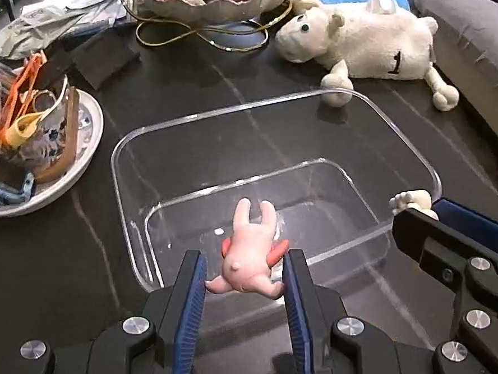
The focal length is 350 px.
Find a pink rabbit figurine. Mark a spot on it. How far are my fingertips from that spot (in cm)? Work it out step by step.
Where the fingertips would meet: pixel (244, 262), depth ≈ 13.1 cm
Pink rabbit figurine: pixel (248, 259), depth ≈ 11.6 cm
Ahead = object depth - fingertip depth = 11.6 - 13.1 = -1.5 cm
Right of the fingertips ≈ 0.1 cm
Down from the fingertips ≈ -0.5 cm
Total distance = √(ahead² + right² + down²) = √((-1.5)² + 0.1² + (-0.5)²) = 1.6 cm
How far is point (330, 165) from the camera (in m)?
0.380
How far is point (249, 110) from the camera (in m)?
0.296
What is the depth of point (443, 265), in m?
0.101
